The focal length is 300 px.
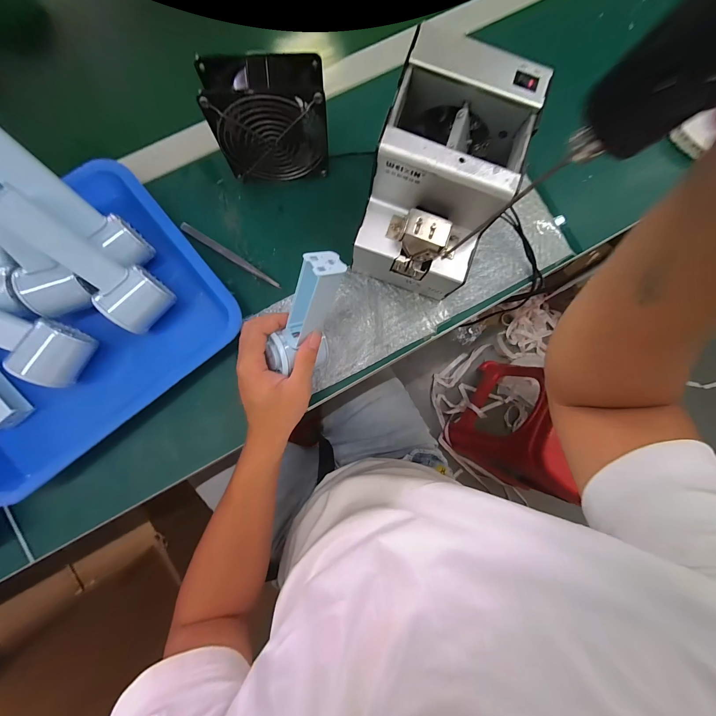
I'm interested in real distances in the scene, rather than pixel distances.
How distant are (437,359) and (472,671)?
3.372 ft

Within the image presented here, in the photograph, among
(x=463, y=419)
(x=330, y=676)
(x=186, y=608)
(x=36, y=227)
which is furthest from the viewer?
(x=463, y=419)

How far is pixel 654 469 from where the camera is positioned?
7.76 inches

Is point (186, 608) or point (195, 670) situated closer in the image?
point (195, 670)

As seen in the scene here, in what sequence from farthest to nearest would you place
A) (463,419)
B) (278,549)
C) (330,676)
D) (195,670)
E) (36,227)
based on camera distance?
(463,419), (278,549), (36,227), (195,670), (330,676)

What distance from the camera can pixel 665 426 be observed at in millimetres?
231

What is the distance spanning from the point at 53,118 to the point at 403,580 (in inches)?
54.43

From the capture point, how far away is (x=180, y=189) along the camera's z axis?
37.7cm

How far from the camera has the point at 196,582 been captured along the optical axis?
31.2cm

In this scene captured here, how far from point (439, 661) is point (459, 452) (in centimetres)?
96.6

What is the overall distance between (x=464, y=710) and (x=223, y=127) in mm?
481

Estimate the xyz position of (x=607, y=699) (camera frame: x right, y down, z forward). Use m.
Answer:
(0.120, 0.164, 0.145)

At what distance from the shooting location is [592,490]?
230mm

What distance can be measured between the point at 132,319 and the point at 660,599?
46.7cm

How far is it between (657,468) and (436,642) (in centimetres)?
18.3

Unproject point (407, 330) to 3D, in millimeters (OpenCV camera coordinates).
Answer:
(63, -35, 385)

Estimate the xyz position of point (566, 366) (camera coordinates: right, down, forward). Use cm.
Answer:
(16.6, 0.6, 24.0)

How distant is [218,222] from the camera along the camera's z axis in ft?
1.26

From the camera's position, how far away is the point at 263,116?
11.85 inches

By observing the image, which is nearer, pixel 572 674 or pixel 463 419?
pixel 572 674

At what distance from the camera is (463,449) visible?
3.544ft

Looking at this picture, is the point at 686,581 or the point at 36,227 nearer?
the point at 686,581

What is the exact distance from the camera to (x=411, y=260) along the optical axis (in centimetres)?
31.9
